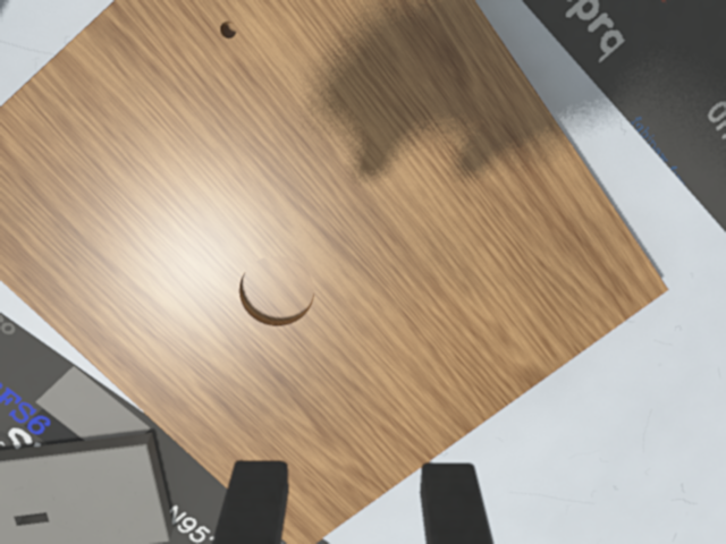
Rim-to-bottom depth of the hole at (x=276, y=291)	6 mm
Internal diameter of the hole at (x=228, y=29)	6 mm
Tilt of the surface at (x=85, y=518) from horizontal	0 degrees
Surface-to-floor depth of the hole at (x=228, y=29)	9 mm
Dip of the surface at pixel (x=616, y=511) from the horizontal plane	0 degrees
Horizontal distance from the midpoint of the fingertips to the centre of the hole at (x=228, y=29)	94 mm
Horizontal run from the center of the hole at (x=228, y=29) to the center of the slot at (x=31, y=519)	220 mm
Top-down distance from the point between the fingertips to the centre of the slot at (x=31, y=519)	173 mm
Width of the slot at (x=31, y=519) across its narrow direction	5 mm
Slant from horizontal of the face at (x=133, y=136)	0 degrees
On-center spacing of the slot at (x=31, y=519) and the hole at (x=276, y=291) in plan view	150 mm
